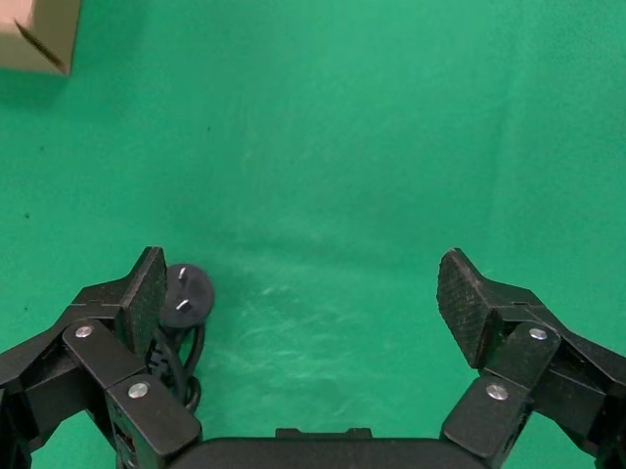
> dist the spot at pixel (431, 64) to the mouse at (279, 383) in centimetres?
not in this picture
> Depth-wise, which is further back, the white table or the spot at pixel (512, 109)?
no white table visible
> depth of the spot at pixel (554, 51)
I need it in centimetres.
about 30.1 centimeters
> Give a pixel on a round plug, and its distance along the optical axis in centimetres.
(184, 299), 23.6 centimeters
